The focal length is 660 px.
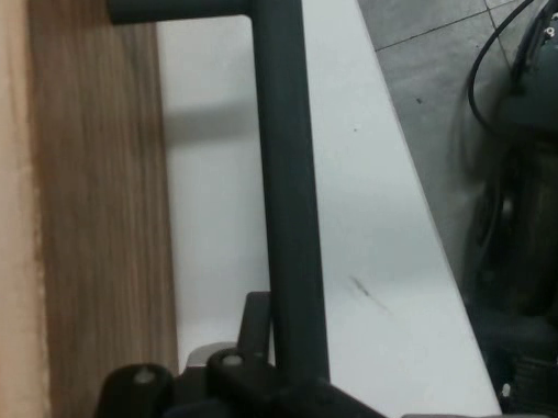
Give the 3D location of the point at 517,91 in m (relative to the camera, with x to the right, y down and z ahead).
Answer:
(0.233, -0.115, 0.639)

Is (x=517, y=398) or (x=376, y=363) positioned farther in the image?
(x=517, y=398)

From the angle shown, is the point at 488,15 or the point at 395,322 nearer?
the point at 395,322

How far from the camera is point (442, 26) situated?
77.5 cm

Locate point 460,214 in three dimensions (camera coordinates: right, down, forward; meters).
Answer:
(0.210, 0.006, 0.762)

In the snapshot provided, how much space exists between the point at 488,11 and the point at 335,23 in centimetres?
59.0

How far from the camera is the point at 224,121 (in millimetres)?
259

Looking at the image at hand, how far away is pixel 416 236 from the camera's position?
24.1 cm

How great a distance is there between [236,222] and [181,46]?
0.073 m

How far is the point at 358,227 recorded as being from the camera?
0.245 metres

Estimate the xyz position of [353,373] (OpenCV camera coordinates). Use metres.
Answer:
(0.027, 0.060, 0.245)

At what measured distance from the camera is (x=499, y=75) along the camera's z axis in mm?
760

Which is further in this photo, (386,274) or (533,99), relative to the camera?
(533,99)

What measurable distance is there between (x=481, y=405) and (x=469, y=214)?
0.548m

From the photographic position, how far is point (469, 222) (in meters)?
0.758

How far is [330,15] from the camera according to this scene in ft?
0.820

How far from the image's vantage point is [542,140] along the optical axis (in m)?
0.633

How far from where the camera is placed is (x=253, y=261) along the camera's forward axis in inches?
10.10

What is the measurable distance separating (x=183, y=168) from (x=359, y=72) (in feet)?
0.254

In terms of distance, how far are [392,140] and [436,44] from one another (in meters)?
0.575

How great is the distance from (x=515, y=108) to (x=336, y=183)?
18.08 inches
